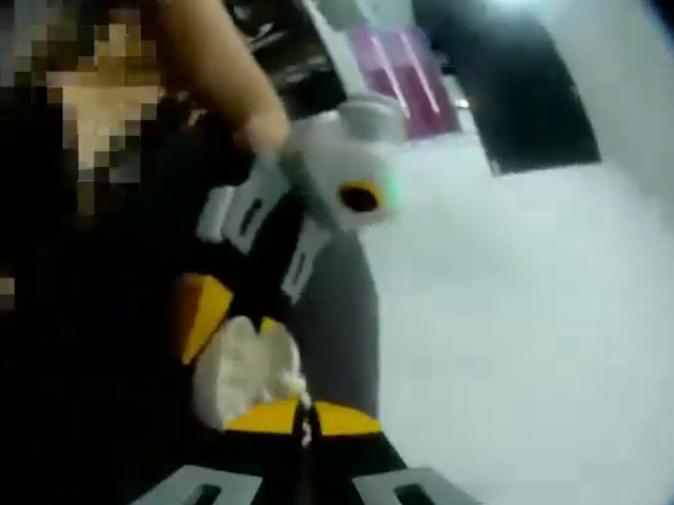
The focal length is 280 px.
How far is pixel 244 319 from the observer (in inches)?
5.33

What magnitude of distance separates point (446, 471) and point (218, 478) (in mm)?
639

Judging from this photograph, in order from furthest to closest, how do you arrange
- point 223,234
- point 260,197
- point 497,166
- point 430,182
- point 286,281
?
point 430,182 → point 497,166 → point 286,281 → point 260,197 → point 223,234

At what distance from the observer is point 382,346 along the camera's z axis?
2.534 feet

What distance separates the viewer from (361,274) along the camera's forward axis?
65.8cm

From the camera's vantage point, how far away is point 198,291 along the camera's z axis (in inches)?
4.45

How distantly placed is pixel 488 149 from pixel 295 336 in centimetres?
60.0

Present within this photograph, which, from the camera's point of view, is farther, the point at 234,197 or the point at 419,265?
the point at 419,265

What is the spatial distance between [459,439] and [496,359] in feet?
0.76

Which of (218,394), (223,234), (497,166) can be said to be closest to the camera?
(218,394)

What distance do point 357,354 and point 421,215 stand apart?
85.2cm

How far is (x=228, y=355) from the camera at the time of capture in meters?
0.12

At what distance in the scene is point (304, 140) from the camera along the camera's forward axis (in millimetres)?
146

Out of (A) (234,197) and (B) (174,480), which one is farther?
(A) (234,197)

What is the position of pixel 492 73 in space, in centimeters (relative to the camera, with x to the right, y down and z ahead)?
(40.5, -45.7, 51.0)

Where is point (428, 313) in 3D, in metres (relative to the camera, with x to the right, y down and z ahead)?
(0.283, 0.182, 0.802)

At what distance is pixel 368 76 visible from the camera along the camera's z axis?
0.62 m

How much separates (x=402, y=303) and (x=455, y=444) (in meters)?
0.48

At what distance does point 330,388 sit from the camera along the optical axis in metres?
0.31

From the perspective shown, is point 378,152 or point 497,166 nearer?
point 378,152

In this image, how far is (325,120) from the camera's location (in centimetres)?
15.2

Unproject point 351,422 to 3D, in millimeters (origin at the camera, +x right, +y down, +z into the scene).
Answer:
(7, 61, 87)

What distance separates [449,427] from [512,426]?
6.45 inches
